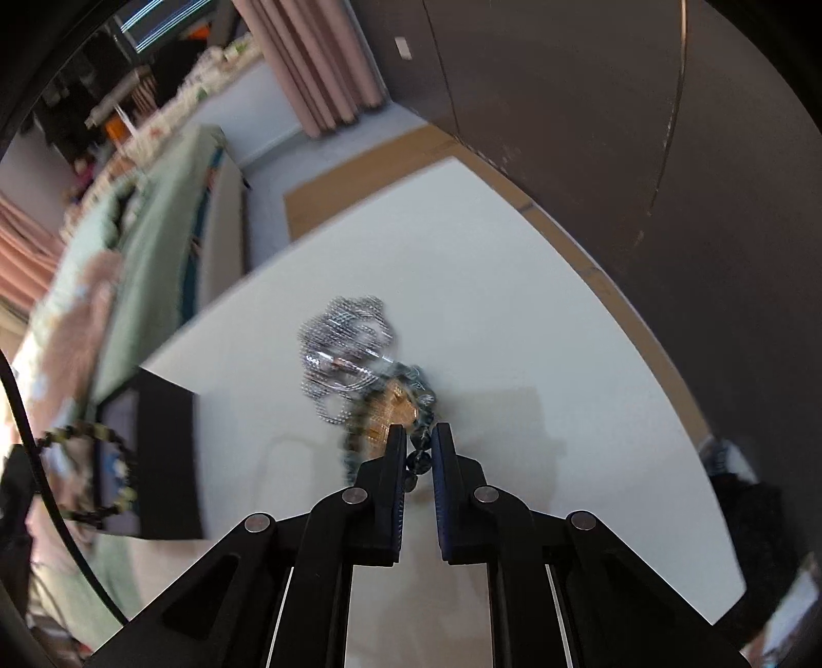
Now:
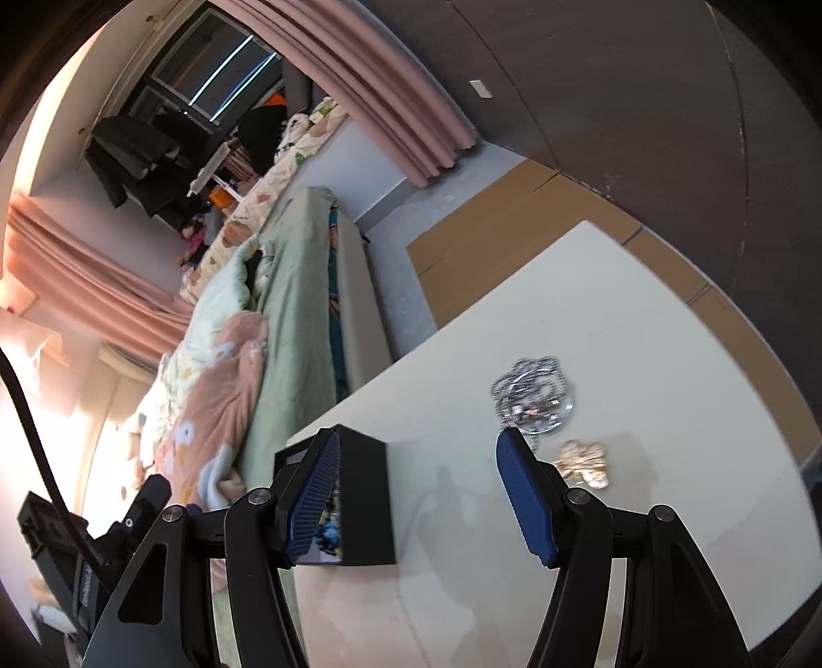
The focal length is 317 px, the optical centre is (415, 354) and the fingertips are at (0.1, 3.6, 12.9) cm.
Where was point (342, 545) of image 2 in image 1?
[139, 515]
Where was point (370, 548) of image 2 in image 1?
[171, 517]
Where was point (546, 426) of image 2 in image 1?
[357, 381]
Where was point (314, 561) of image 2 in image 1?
[123, 528]
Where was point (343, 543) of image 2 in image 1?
[141, 513]
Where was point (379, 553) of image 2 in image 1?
[181, 525]
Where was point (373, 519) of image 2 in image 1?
[174, 483]
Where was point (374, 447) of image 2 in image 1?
[179, 400]
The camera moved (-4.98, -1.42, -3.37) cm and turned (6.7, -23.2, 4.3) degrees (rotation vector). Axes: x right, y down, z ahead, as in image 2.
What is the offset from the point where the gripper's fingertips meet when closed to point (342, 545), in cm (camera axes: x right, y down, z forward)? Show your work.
In image 1: (139, 515)
Lens distortion: too large to triangulate
Depth ~ 19.0 cm
Right of the camera ~ -5.2 cm
Down from the camera ~ 13.5 cm
Offset = (right, down, depth) - fingertips = (-5.2, 13.5, 19.0) - (0.1, 3.6, 12.9) = (-5.3, 9.9, 6.1) cm
Would closing now pinch that exact spot? no
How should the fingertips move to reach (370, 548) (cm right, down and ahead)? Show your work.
In image 1: (171, 517)
Lens distortion: too large to triangulate
Depth ~ 20.7 cm
Right of the camera ~ -3.4 cm
Down from the camera ~ 14.7 cm
Offset = (right, down, depth) - fingertips = (-3.4, 14.7, 20.7) - (0.1, 3.6, 12.9) = (-3.5, 11.1, 7.8) cm
Would closing now pinch that exact spot? no
